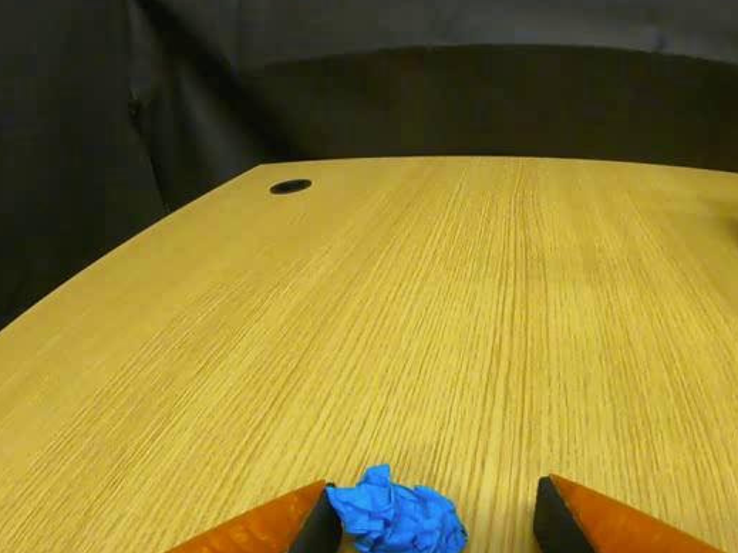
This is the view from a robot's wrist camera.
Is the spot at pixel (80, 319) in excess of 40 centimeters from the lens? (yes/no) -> No
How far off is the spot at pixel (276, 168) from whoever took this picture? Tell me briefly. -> The camera sees the spot at pixel (276, 168) at a depth of 26.6 inches.
